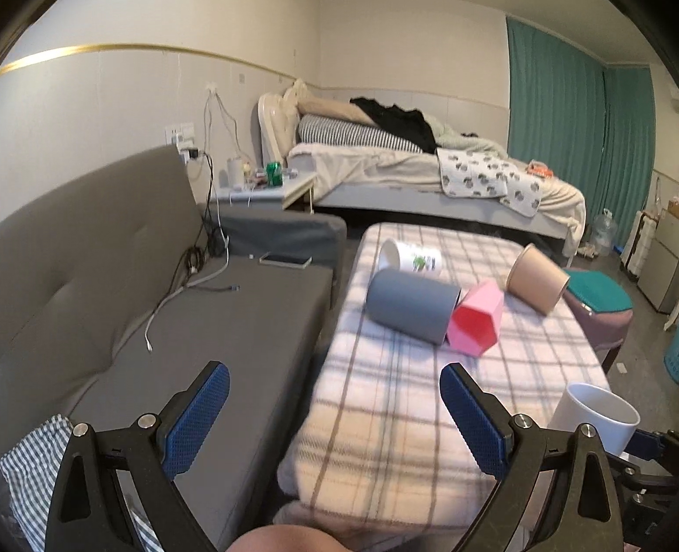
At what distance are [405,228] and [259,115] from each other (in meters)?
1.210

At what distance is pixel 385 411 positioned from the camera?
0.226m

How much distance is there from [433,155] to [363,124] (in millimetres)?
499

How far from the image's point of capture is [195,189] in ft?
3.288

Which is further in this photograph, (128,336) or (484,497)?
(128,336)

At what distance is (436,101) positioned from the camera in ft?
7.565

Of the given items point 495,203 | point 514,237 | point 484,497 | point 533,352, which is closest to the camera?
point 484,497

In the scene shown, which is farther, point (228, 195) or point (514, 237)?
point (514, 237)

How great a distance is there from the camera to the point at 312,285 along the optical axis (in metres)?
0.763

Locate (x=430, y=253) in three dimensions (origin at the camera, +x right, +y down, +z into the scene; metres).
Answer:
(0.137, -0.035, 0.389)

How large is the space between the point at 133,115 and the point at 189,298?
2.193 feet

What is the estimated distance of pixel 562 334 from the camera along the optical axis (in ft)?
0.972

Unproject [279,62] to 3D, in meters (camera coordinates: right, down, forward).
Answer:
(-0.423, -1.558, 1.466)

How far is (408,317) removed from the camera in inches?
11.33

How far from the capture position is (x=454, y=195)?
1.369 m

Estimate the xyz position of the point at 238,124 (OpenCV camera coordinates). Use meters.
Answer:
(-0.531, -0.818, 1.209)

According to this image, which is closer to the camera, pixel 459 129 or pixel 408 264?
pixel 408 264

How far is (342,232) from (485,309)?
63.9cm

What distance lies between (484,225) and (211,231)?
163.5cm

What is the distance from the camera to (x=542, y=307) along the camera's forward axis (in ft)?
1.075

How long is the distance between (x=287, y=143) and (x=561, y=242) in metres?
1.968

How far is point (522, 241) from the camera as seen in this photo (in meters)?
1.665

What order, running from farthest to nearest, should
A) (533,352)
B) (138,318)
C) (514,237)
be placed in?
(514,237)
(138,318)
(533,352)
